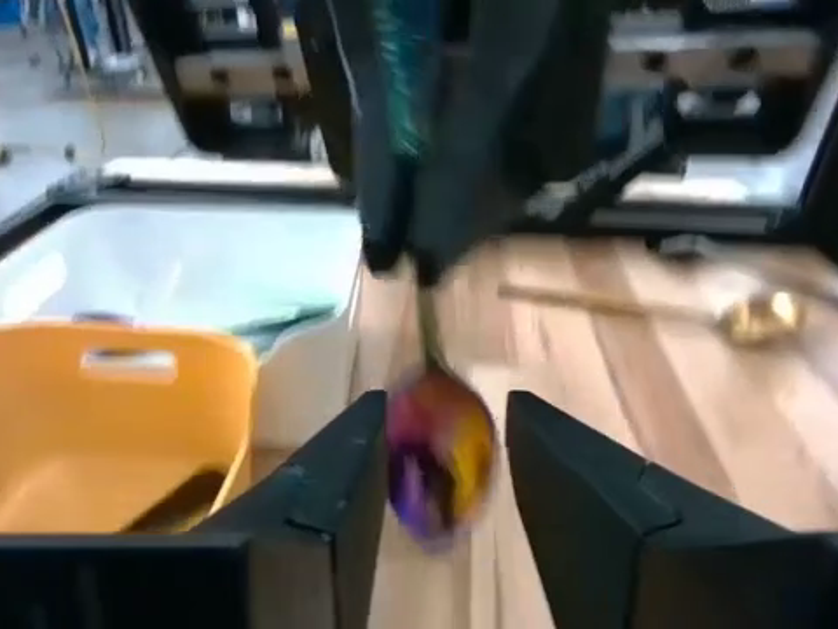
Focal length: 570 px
Q: Determine the left-right offset of the iridescent pink-purple spoon at (440, 458) from the fingertips. Give it in centimetres. Format: JSON Count left as positive.
A: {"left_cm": 0.2}
Q: In the gripper's own coordinates, how far up or down is the iridescent pink-purple spoon at (440, 458) from its approach axis, in centimetres? Format: JSON Positive means down.
A: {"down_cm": 1.1}
Q: How far does the camera sit from the iridescent pink-purple spoon at (440, 458), in centimetres? Format: JSON
A: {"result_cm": 11.5}
